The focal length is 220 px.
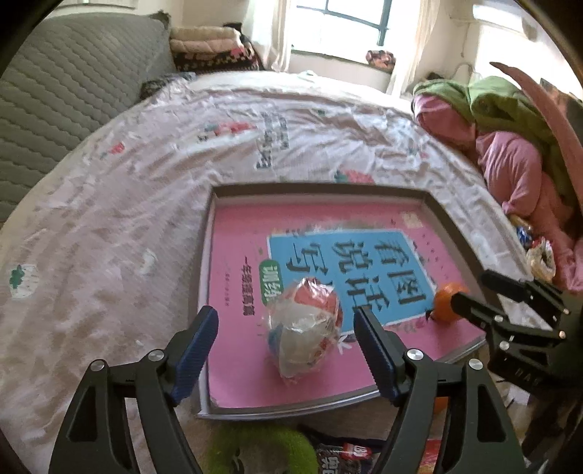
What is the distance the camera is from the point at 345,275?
20.9 centimetres

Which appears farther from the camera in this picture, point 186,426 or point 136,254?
point 136,254

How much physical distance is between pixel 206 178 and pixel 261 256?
0.153 m

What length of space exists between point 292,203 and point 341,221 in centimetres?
6.2

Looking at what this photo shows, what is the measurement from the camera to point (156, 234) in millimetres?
213

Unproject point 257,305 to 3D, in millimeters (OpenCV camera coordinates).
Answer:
(-26, 46, 183)

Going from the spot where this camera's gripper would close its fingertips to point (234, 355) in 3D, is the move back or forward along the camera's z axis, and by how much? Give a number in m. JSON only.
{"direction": "forward", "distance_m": 0.022}

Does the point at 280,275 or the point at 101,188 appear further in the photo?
the point at 101,188

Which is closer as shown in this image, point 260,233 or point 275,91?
point 260,233

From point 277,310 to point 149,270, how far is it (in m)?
0.137

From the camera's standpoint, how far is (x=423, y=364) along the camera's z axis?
6.4 cm

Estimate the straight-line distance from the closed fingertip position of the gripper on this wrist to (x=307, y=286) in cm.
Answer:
2.3

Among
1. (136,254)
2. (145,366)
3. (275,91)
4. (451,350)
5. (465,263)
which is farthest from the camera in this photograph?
(275,91)

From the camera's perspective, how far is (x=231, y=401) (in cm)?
12.6

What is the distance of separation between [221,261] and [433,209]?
0.955 ft

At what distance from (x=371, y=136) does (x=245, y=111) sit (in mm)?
313

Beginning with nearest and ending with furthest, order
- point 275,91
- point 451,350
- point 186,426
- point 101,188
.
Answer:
point 186,426
point 451,350
point 101,188
point 275,91

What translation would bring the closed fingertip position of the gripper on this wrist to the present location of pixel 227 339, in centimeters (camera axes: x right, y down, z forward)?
(-4.7, 3.4, 3.0)

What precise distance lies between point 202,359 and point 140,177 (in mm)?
305

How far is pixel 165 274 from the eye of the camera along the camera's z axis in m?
0.188

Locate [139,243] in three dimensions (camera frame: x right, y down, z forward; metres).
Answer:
(-0.159, -0.007, 0.203)

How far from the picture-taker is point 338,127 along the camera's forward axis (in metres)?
0.471

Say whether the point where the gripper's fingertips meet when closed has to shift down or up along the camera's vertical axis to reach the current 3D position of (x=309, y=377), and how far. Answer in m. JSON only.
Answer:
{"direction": "down", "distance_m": 0.060}

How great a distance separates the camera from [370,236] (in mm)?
247

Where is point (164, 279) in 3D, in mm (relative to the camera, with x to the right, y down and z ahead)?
(-114, 27, 185)

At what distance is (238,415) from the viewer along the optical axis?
107 millimetres

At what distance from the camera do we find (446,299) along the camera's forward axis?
0.168 metres
